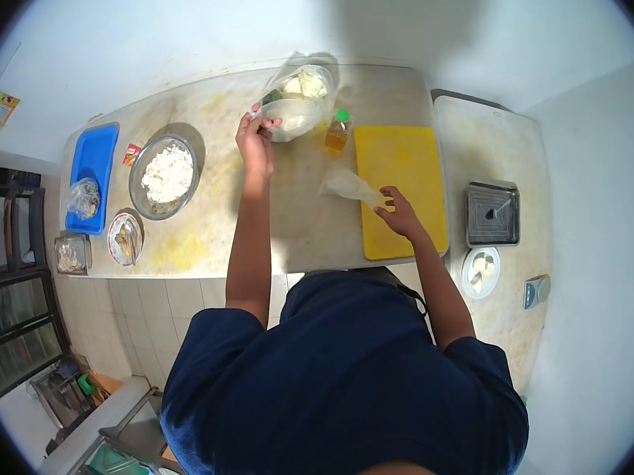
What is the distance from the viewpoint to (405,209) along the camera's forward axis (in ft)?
1.809

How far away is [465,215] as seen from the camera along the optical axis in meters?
0.769

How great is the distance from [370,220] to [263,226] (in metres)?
0.402

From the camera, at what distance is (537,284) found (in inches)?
31.14

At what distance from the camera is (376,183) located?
2.492 feet

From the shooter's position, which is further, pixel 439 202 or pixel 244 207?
pixel 439 202

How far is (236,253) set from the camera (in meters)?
0.439

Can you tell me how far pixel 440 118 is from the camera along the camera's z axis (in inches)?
29.74

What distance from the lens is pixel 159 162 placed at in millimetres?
697

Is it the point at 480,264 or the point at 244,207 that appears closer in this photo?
the point at 244,207

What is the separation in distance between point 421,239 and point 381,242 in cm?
25.7

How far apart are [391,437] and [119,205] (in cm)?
108.3

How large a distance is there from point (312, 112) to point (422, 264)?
18.65 inches

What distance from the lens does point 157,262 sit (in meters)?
0.754

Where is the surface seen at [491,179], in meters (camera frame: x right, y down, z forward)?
(0.705, -0.235, 0.781)

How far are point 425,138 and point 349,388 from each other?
32.48 inches

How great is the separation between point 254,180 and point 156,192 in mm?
529

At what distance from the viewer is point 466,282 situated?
0.780 m

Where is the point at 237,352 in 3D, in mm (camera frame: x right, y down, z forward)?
(-96, 138, 258)

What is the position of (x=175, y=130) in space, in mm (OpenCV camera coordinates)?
(-516, -387, 714)
